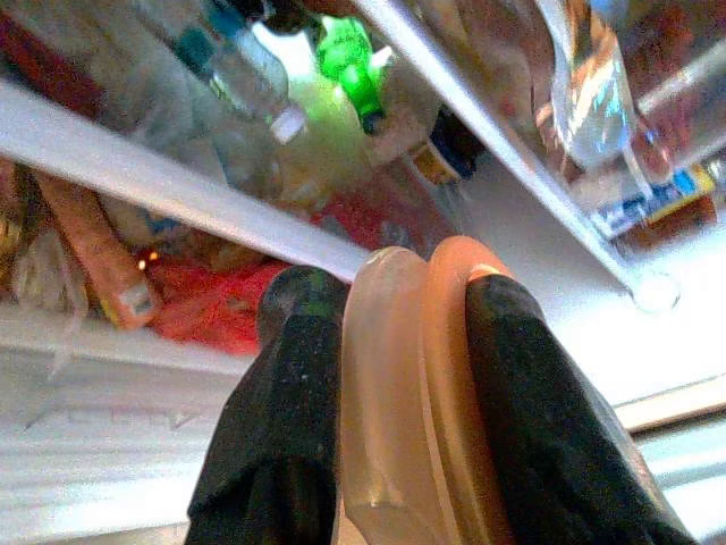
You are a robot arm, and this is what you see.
Question: what depth is the container at pixel (x=420, y=409) at
Report lengths in inches. Format: JSON
Answer: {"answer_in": 2.7}

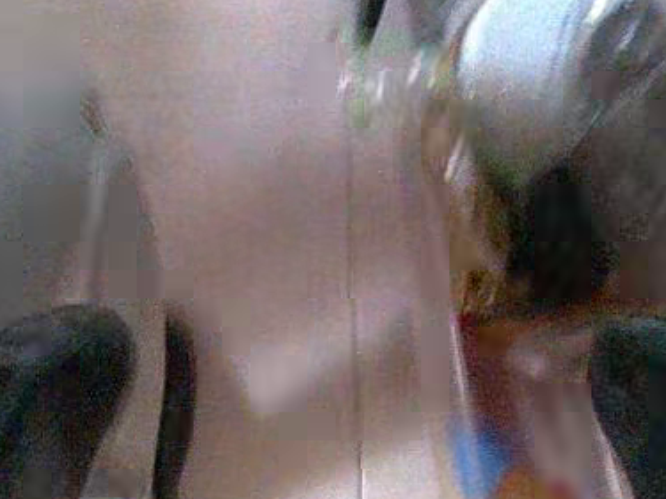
Question: what depth is the surface at (x=379, y=306) at
Report lengths in inches. Format: JSON
Answer: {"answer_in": 22.7}

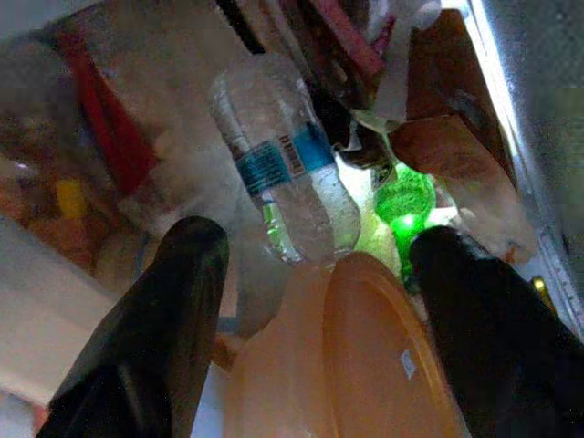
Question: what depth is the surface at (x=479, y=253) at
Report lengths in inches. Format: JSON
Answer: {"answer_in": 3.2}

